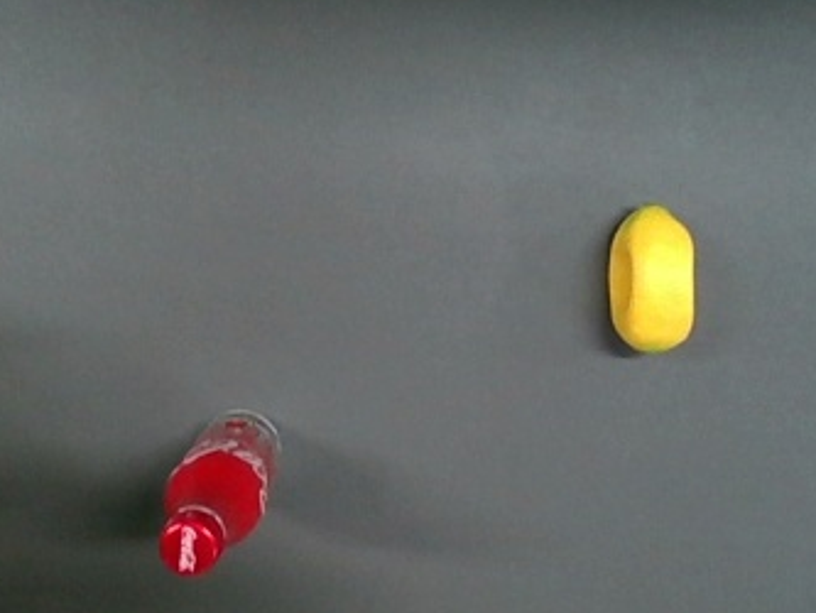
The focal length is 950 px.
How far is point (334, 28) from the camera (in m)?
0.567
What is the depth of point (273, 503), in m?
0.615
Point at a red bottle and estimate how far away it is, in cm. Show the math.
Location: (219, 489)
Edge pixels: (180, 465), (256, 523)
Apparent size = √((256 − 180)² + (523 − 465)²) = 96 px
Physical size ≈ 5.0 cm
Depth = focal length × physical size ÷ apparent size = 950 × 5.0 ÷ 96 = 49.5 cm
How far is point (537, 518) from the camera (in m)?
0.615
